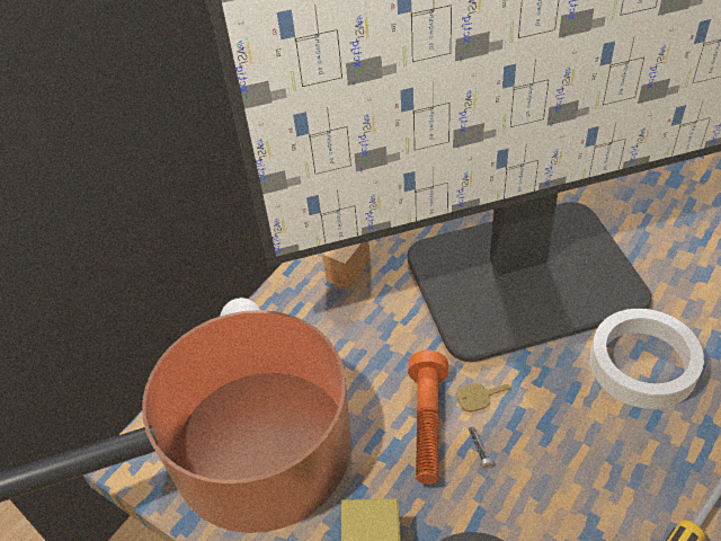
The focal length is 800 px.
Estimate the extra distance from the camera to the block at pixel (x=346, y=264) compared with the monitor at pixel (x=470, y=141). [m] 0.147 metres.
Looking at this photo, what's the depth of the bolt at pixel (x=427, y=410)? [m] 0.716 metres.
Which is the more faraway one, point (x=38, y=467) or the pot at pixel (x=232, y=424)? The pot at pixel (x=232, y=424).
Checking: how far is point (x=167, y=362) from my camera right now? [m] 0.698 metres.
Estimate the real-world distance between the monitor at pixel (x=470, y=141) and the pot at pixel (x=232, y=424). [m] 0.339 metres.
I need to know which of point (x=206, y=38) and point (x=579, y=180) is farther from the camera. Point (x=206, y=38).
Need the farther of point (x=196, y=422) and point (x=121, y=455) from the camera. Point (x=196, y=422).
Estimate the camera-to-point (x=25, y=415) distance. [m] 1.099 metres.
